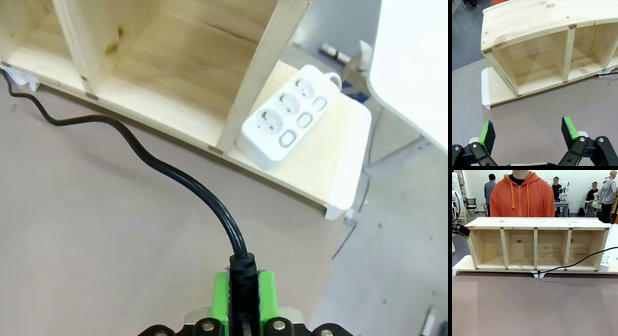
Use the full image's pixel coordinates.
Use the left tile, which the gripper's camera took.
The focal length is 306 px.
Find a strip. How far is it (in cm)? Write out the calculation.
Position in the image: (292, 122)
Endpoints: (271, 96), (308, 131)
Span in the image = √((308 − 271)² + (131 − 96)²) = 51 px
Real span ≈ 7.1 cm
Depth = focal length × real span / span in the image = 306 × 7.1 / 51 = 42.6 cm
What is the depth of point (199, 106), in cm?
38.7
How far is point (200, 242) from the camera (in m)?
0.420
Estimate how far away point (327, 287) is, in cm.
141.4
